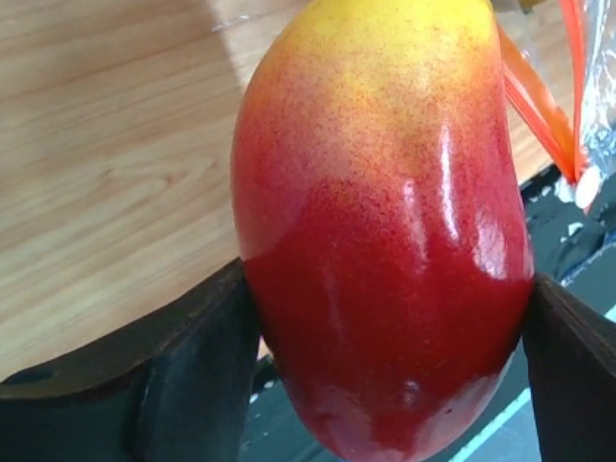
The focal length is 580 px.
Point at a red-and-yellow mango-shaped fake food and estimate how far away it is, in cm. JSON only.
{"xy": [382, 216], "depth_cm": 10.1}
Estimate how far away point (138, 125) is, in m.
0.168
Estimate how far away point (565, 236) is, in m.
0.326
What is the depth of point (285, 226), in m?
0.106
